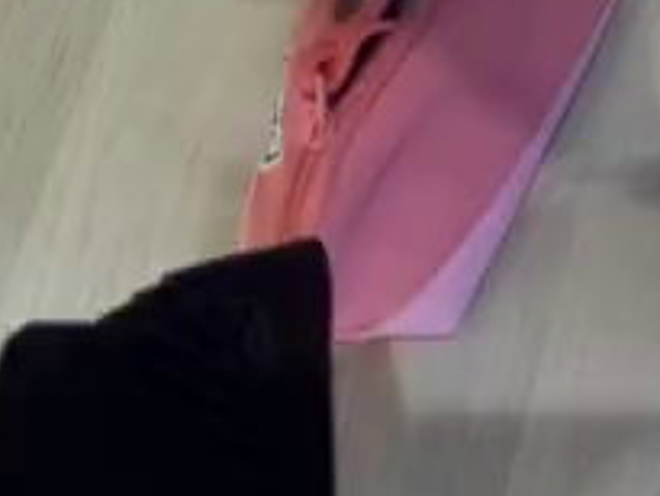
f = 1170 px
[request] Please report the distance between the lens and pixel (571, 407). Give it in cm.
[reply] Around 37.6 cm.
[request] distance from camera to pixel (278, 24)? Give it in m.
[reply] It's about 0.418 m away.
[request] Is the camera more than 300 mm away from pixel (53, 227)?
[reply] yep
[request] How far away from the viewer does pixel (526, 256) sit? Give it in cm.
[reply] 38.9 cm, roughly.
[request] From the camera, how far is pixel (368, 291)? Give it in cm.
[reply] Pixel (368, 291) sits about 34.0 cm away.
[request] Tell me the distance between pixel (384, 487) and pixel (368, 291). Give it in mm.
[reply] I get 74 mm.
